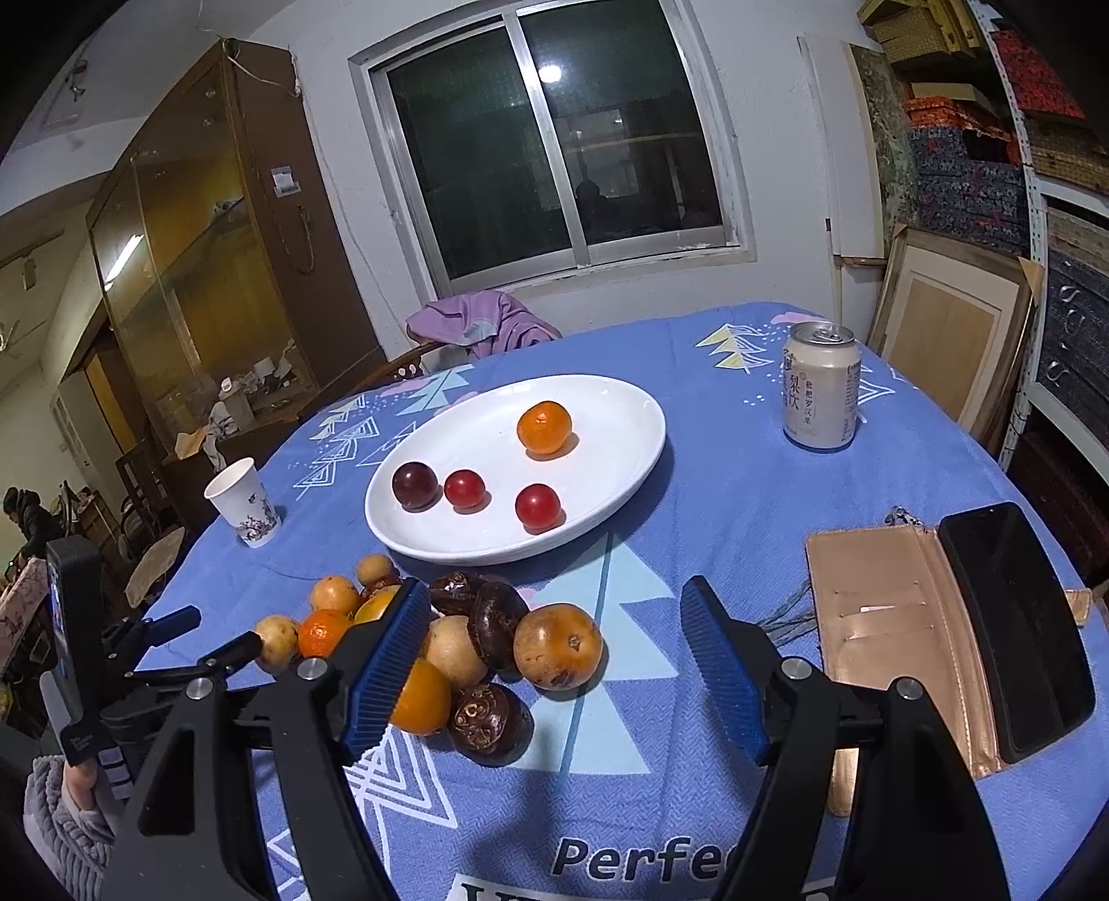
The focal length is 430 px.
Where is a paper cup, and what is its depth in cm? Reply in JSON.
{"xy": [244, 502], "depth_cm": 36.3}
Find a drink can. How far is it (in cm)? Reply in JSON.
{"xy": [821, 385], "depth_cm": 26.2}
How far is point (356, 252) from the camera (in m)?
1.286
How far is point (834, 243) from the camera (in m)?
1.045
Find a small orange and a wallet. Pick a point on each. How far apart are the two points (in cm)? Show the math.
Small orange: pixel (547, 427), depth ≈ 35.1 cm
Wallet: pixel (893, 610), depth ≈ 16.4 cm
Offset across the image ≈ 21.4 cm
Depth offset = 35.1 − 16.4 = 18.7 cm
Straight-line distance = √(offset across the image² + depth offset²) = √(21.4² + 18.7²) = 28.4 cm
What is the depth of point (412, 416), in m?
0.559
